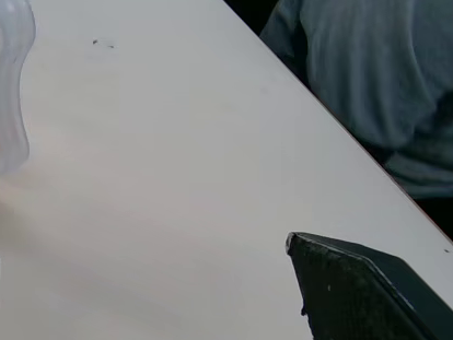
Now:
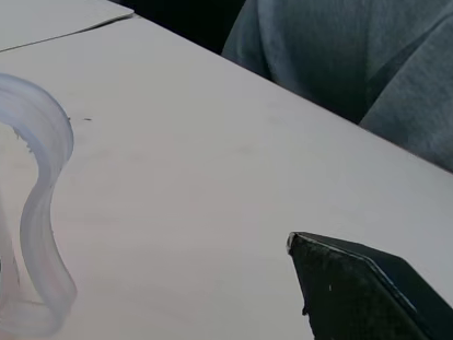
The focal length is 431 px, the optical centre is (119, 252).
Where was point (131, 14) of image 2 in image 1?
out of view
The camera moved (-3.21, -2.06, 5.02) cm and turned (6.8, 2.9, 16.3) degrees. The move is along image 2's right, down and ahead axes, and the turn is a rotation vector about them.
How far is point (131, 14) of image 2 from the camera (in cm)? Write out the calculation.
In image 1: out of view, so can't triangulate
Depth by eye ≈ 42.0 cm
